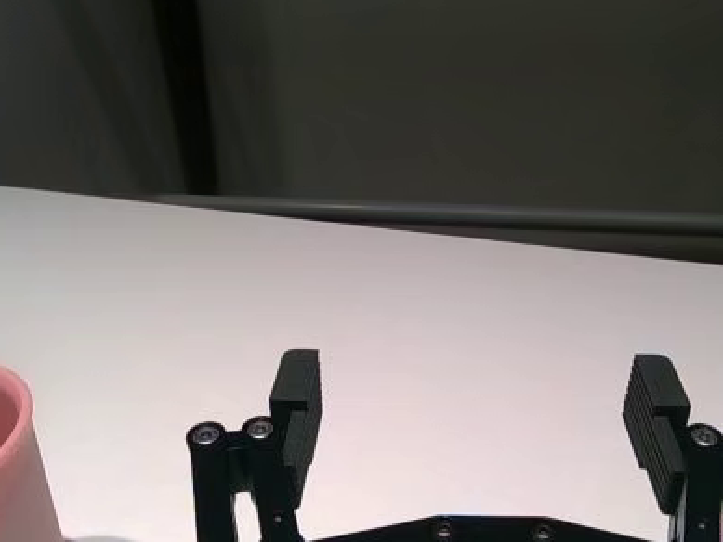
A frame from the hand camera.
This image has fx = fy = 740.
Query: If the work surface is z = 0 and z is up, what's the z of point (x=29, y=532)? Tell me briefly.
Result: Its height is 5.1 centimeters.
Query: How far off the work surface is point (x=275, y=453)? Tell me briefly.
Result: It's 11.8 centimeters up.
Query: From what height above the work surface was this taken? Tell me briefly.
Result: It's 21.9 centimeters up.
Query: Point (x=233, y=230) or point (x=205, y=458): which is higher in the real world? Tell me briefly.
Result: Point (x=205, y=458) is higher.
